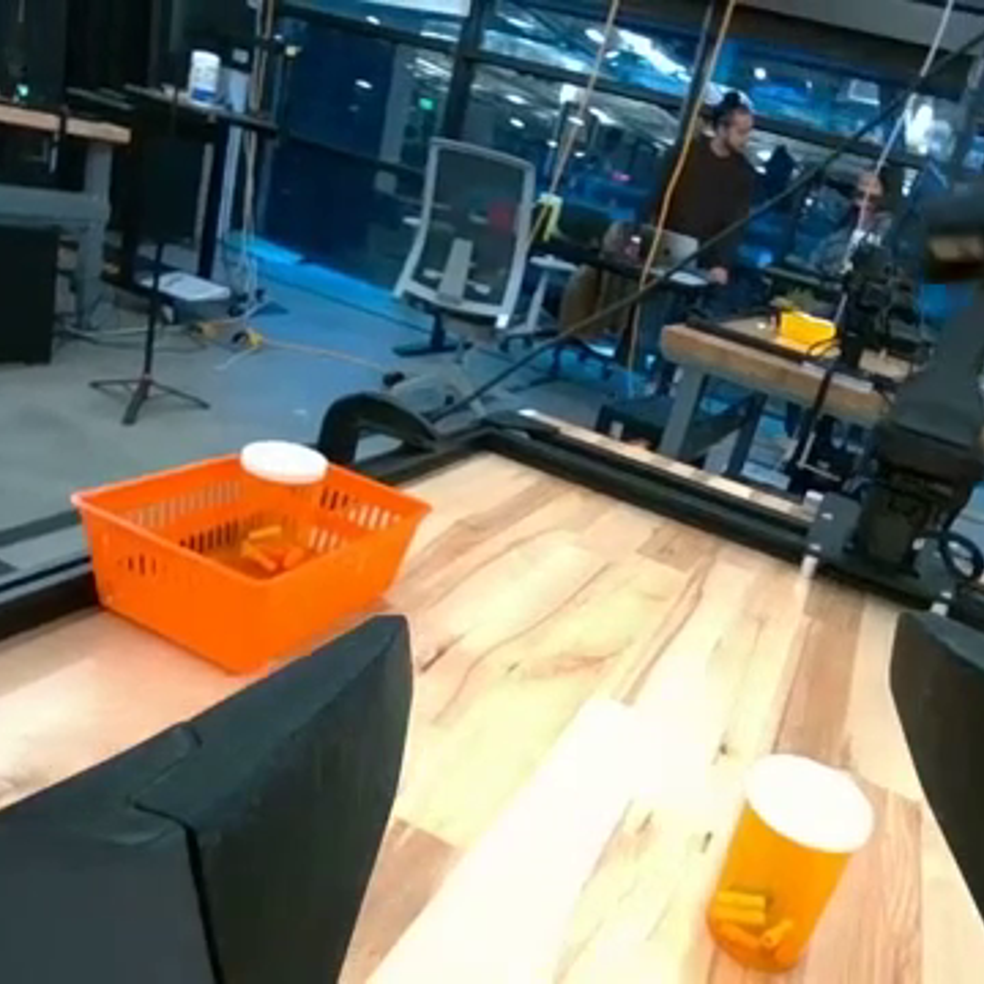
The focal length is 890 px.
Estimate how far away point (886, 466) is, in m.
0.716
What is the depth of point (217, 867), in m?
0.062
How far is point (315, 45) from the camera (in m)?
3.916
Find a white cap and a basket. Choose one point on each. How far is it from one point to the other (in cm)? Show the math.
White cap: pixel (285, 463), depth: about 47.4 cm
Basket: pixel (206, 515), depth: about 47.1 cm
Offset across the image: about 5.0 cm
Depth offset = 47.4 - 47.1 = 0.3 cm
Straight-line distance = sqrt(offset across the image^2 + depth offset^2) = sqrt(5.0^2 + 0.3^2) = 5.0 cm
